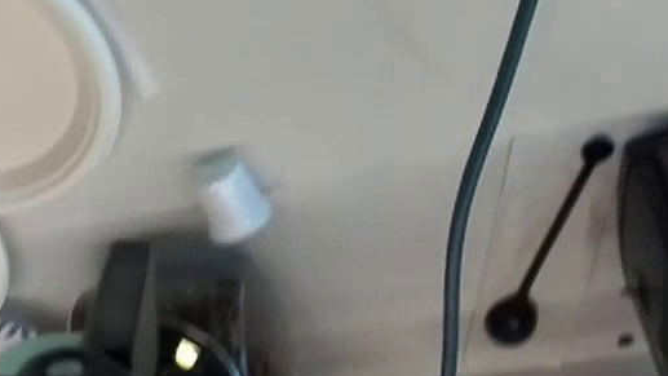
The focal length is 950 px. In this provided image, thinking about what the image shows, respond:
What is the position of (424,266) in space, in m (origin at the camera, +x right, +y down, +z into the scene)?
(0.065, 0.057, 0.707)

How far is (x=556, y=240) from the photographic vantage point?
0.692m

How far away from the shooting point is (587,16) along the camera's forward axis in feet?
1.872

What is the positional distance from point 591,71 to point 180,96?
254mm

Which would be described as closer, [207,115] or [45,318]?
[207,115]

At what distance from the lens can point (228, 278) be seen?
69.4cm

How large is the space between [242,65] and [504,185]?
20.0 centimetres

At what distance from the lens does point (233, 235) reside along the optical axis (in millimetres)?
637

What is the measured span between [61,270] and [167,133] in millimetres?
157

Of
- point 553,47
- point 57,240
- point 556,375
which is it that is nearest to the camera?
point 553,47

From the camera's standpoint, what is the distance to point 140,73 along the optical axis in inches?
23.06

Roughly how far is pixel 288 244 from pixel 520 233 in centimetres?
16.3

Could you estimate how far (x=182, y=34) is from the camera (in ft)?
1.865

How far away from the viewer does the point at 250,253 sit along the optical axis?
69.4 cm

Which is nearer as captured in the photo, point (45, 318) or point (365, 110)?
point (365, 110)

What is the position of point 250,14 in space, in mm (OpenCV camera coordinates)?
(-51, -104, 562)

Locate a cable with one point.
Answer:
(525, 25)

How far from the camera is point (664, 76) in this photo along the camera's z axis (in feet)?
1.978
